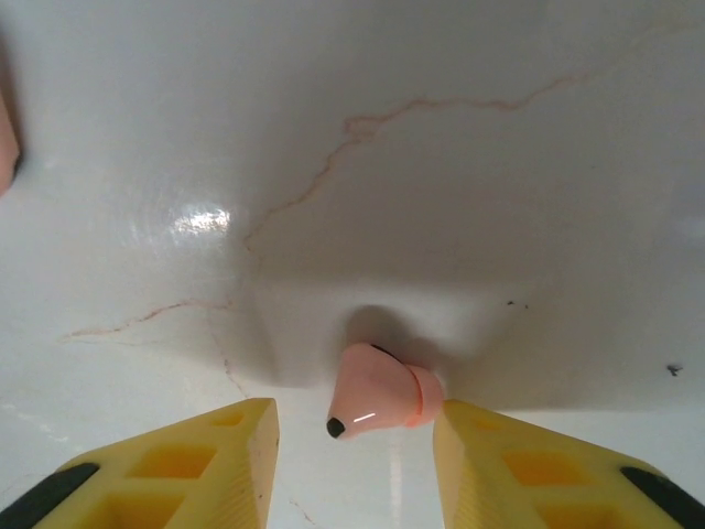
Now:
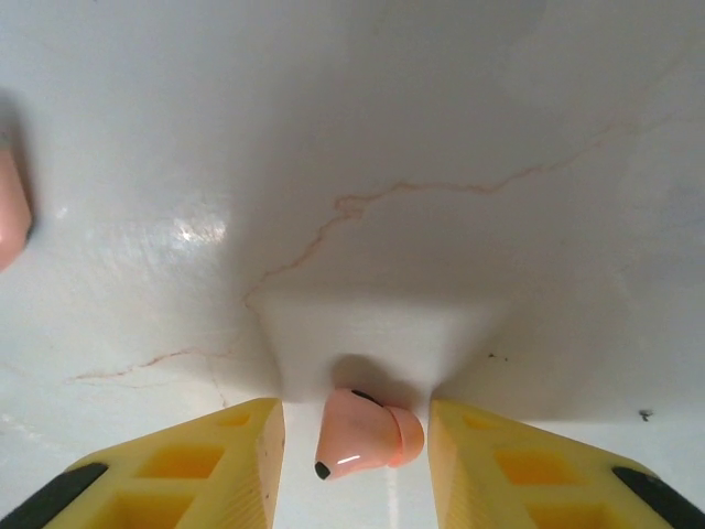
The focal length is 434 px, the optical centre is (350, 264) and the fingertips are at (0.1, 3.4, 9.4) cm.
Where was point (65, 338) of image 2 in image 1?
[58, 291]
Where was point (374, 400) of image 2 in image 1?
[393, 356]
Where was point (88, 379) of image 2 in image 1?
[84, 336]
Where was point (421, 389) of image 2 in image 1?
[443, 347]
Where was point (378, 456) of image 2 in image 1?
[395, 415]
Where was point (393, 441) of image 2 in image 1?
[413, 400]
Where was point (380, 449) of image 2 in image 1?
[398, 407]
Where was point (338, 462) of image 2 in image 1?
[353, 419]
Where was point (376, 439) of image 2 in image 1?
[394, 396]
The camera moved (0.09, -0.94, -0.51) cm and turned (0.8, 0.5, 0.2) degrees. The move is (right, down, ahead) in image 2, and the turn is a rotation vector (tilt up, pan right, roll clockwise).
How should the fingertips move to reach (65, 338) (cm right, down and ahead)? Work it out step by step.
Same point in image 1: (58, 291)
Lens distortion: small
Corrected for the turn = (58, 291) rotated by (-0.8, -0.5, -0.2) degrees = (52, 298)
Parallax in y = 298 - 338 = -40 px
Pixels from centre = 298 - 264 = 34 px
Depth = (focal length × move down - pixels from centre × move ahead) / parallax = (434 × (-0.94) - 34 × (-0.51)) / (-40) = (-407.96 - (-17.34)) / (-40) = -390.62 / (-40) = 9.8 cm
Right of the camera = (x - centre x) × depth / focal length = (65 - 350) × 9.8 / 434 = -6.4 cm
Down from the camera = (y - centre y) × depth / focal length = (338 - 264) × 9.8 / 434 = 1.7 cm
From the fingertips = (right, down, depth) - fingertips = (-6.4, 1.7, 9.8) - (0.1, 3.4, 9.4) = (-6.5, -1.7, 0.4) cm
Between the fingers? no
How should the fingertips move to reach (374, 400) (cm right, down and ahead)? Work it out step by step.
Same point in image 1: (393, 356)
Lens distortion: small
Corrected for the turn = (393, 356) rotated by (-0.8, -0.5, -0.2) degrees = (390, 362)
Parallax in y = 362 - 400 = -38 px
Pixels from centre = 362 - 264 = 98 px
Depth = (focal length × move down - pixels from centre × move ahead) / parallax = (434 × (-0.94) - 98 × (-0.51)) / (-38) = (-407.96 - (-49.98)) / (-38) = -357.98 / (-38) = 9.4 cm
Right of the camera = (x - centre x) × depth / focal length = (374 - 350) × 9.4 / 434 = 0.5 cm
Down from the camera = (y - centre y) × depth / focal length = (400 - 264) × 9.4 / 434 = 2.9 cm
From the fingertips = (right, down, depth) - fingertips = (0.5, 2.9, 9.4) - (0.1, 3.4, 9.4) = (0.4, -0.5, 0.0) cm
Between the fingers? yes
